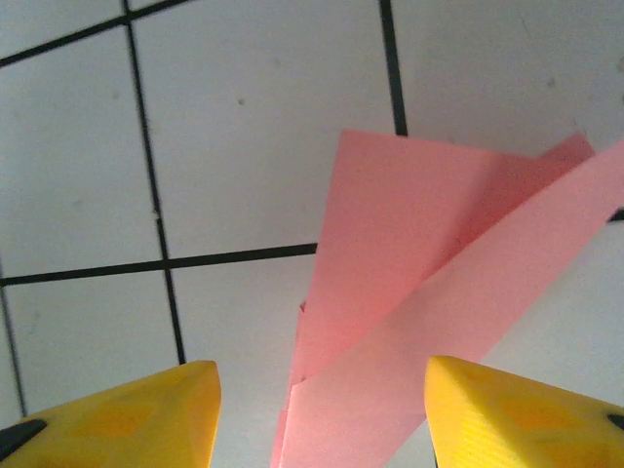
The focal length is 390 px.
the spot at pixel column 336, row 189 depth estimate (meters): 0.134
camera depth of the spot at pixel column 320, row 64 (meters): 0.132
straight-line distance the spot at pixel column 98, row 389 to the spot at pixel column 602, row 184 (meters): 0.212
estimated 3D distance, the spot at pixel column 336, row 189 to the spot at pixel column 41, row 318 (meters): 0.157
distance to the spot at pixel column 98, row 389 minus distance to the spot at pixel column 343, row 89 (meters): 0.046
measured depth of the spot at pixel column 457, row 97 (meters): 0.120
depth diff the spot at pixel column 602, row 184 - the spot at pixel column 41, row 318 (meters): -0.072
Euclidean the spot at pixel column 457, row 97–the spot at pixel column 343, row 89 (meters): 0.037
